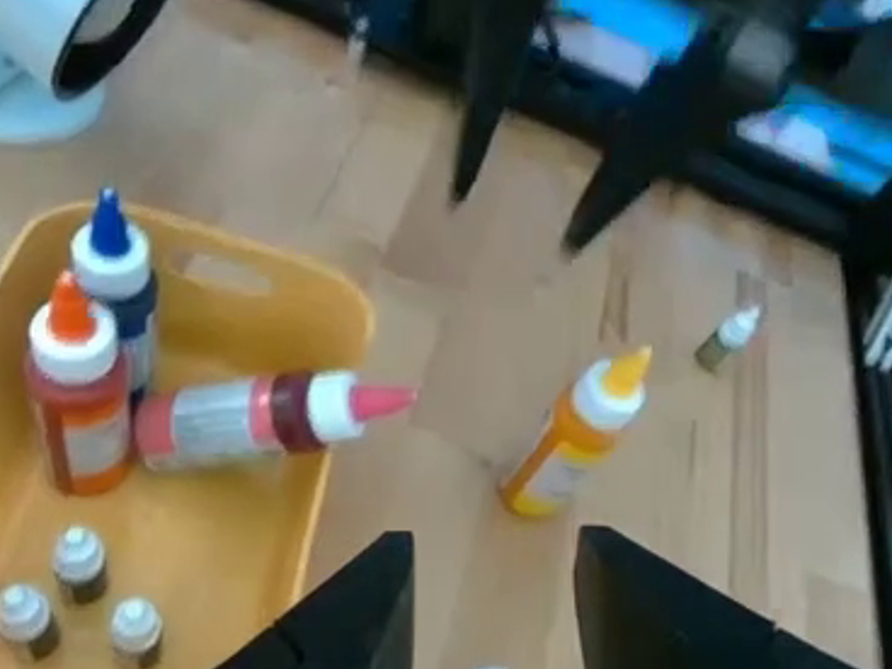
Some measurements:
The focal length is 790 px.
**Question:** Does the white cylinder @ 6,44 lie within pixel columns 0 to width / 2? Answer in JSON.
**Answer:** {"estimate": "yes"}

**Question:** If you scatter-plot the objects' pixel coordinates on matplotlib's default y-up axes without inverting them, which of the blue-capped bottle @ 110,270 or the orange-capped bottle @ 76,393 is plotted lower? Answer in JSON.
**Answer:** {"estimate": "the blue-capped bottle"}

**Question:** Starting at the blue-capped bottle @ 110,270 in the picture, which direction, right or left, leads horizontally to the yellow bottle @ 575,437? Answer in JSON.
**Answer:** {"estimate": "right"}

